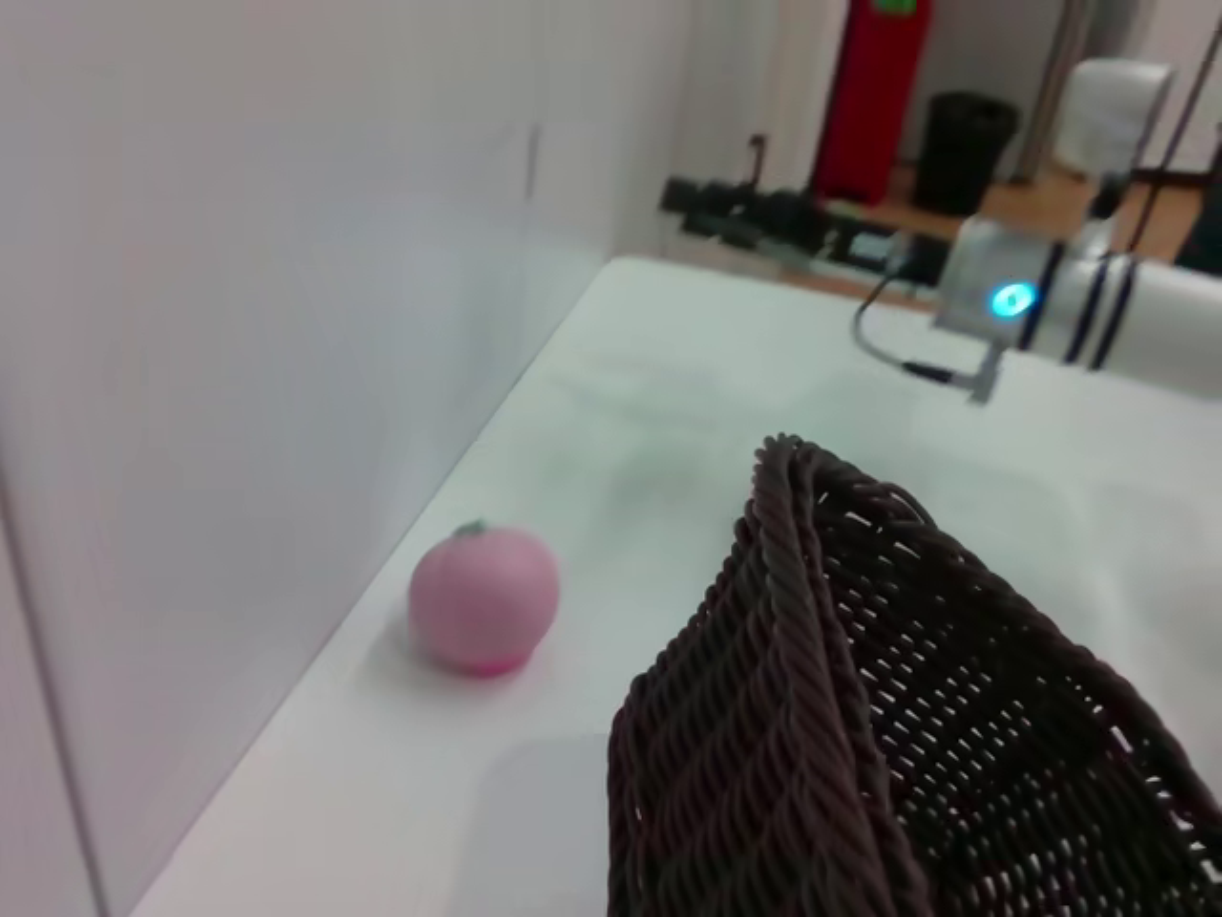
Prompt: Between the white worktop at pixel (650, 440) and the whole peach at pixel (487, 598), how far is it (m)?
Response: 0.208 metres

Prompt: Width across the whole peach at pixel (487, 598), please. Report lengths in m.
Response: 0.062 metres

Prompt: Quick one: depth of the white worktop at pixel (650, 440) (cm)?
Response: 65.5 centimetres

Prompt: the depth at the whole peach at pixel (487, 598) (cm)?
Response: 47.3 centimetres

